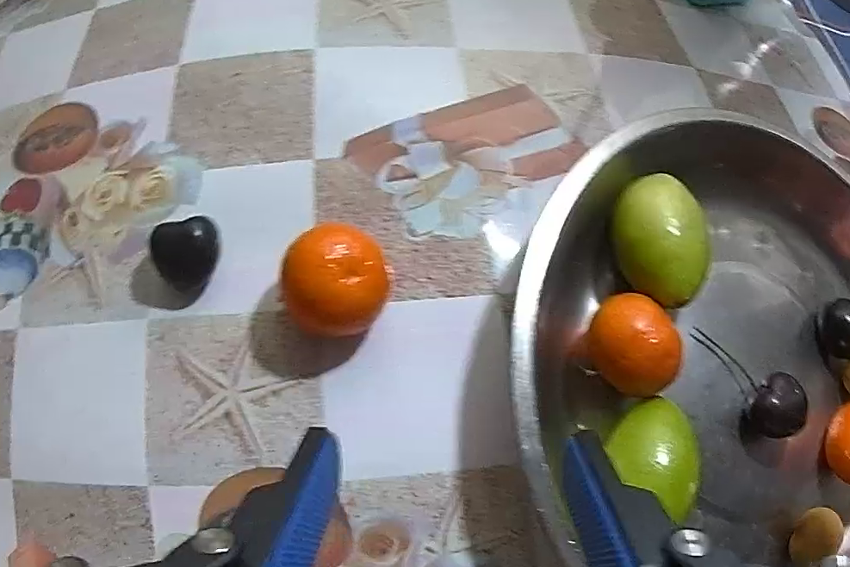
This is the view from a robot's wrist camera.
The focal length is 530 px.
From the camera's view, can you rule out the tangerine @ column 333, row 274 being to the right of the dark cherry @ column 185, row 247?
no
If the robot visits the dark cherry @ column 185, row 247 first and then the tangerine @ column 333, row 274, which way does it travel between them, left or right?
right
